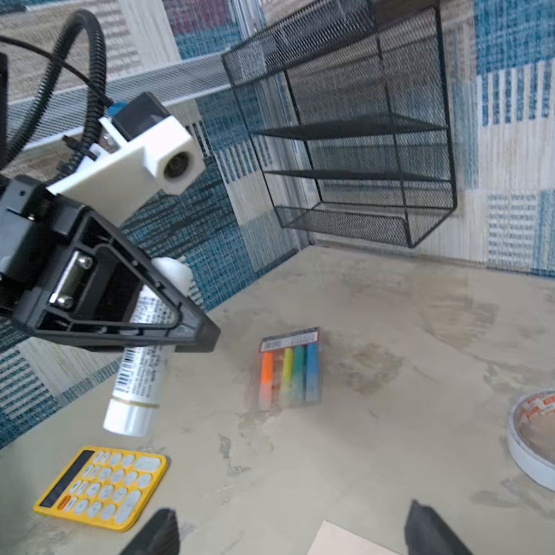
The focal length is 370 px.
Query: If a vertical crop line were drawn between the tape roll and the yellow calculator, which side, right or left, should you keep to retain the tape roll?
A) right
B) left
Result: A
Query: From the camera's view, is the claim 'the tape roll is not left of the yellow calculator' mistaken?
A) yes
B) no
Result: B
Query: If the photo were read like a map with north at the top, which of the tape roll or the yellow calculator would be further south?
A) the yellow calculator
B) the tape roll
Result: A
